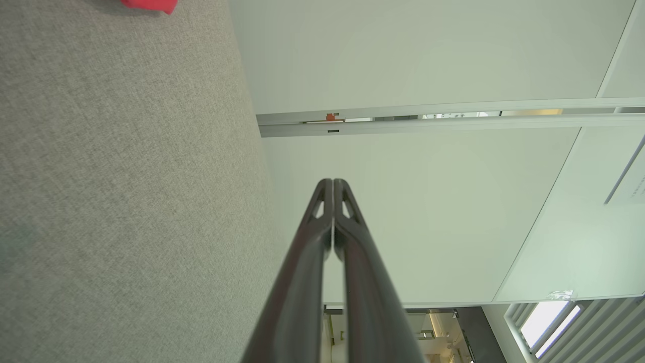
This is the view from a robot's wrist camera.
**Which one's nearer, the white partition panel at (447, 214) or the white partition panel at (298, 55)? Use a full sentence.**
Of the two, the white partition panel at (447, 214) and the white partition panel at (298, 55), the one nearest the camera is the white partition panel at (298, 55).

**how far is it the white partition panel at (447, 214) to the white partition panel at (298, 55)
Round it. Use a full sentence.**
Going straight from the white partition panel at (447, 214) to the white partition panel at (298, 55) covers 73 cm.

